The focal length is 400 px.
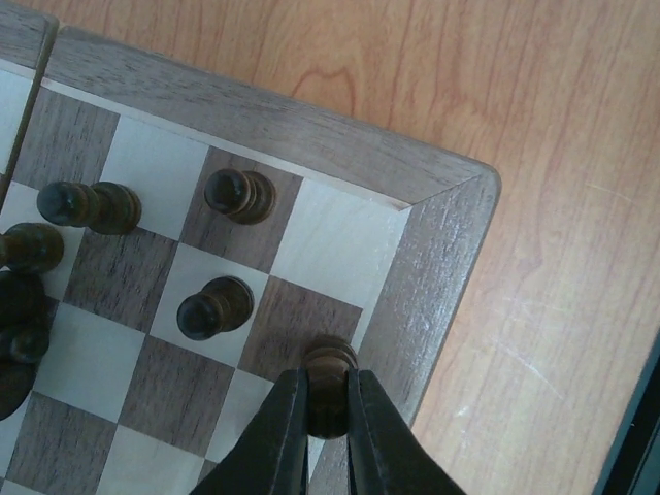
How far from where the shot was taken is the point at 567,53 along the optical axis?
5.37 inches

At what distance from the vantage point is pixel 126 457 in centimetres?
12.6

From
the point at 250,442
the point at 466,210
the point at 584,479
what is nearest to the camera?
the point at 250,442

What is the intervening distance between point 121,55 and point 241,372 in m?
0.10

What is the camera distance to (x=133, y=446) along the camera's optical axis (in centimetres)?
12.6

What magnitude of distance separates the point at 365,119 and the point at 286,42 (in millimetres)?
40

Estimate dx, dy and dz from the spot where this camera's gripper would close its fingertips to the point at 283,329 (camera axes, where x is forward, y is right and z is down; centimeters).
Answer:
(2.6, -1.4, -1.0)

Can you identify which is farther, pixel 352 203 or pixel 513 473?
pixel 513 473

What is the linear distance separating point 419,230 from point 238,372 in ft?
0.23

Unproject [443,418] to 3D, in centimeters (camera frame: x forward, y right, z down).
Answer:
(14.3, 4.2, 6.0)

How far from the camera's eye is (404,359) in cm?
11.9

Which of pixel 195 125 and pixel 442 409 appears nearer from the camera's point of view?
pixel 195 125

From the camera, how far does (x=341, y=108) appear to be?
0.469ft

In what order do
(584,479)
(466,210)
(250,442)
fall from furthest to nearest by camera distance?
(584,479), (466,210), (250,442)

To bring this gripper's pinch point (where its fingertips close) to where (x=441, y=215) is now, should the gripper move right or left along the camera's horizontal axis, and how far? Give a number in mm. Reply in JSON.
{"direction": "right", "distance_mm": 33}

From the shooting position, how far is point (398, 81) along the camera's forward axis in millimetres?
141

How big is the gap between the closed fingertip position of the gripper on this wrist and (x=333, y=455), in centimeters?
3.9

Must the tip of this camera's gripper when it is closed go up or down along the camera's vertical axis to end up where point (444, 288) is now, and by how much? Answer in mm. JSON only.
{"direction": "up", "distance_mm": 23}

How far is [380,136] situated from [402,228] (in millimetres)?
28

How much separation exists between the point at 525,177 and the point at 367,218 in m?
0.06

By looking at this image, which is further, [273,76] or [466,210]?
[273,76]

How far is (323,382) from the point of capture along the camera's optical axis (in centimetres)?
9.0

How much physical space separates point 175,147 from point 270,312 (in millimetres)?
58

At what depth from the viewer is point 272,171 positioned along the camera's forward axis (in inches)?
4.74

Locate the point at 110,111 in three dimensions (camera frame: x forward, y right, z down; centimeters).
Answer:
(12.3, -6.6, -4.2)

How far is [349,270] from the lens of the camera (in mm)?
120

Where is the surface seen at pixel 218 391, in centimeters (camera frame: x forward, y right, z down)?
(12.4, -3.3, 4.4)
